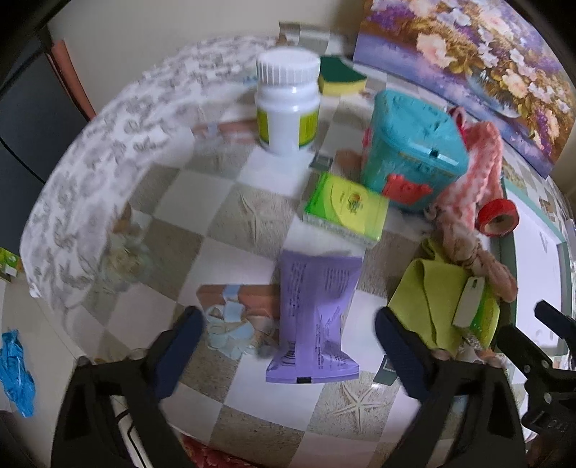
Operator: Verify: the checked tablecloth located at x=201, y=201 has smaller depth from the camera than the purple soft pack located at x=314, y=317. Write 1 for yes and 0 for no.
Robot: 0
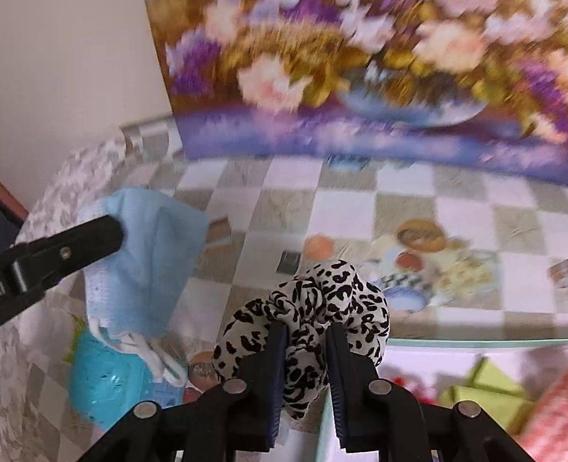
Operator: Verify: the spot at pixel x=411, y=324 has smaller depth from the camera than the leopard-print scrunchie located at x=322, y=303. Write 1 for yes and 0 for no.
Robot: 0
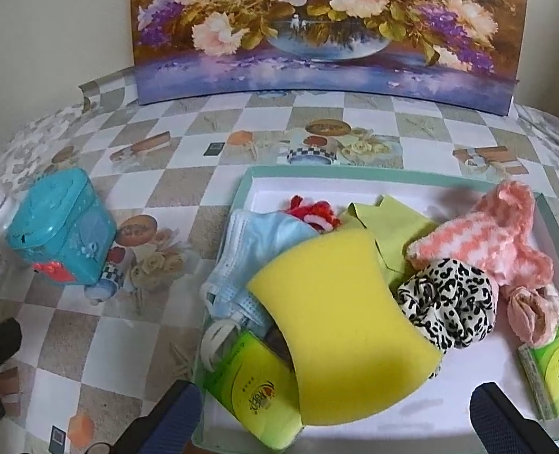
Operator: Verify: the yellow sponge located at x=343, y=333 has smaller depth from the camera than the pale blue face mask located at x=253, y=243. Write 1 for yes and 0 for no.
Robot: 1
